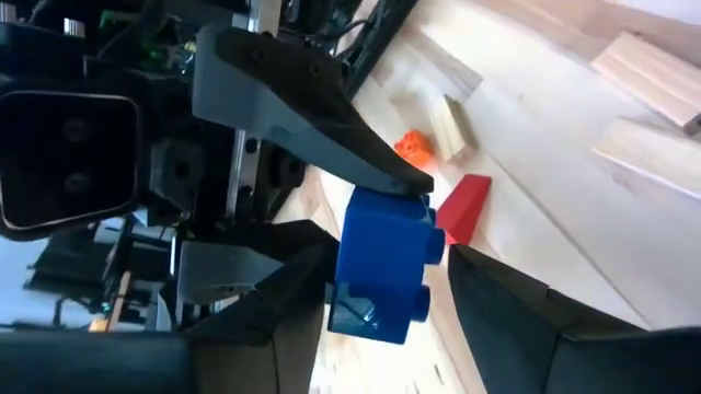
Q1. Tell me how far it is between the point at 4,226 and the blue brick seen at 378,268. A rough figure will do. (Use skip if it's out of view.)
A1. approx. 116 mm

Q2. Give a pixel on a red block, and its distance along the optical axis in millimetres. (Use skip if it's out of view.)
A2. 466,203, 286 mm

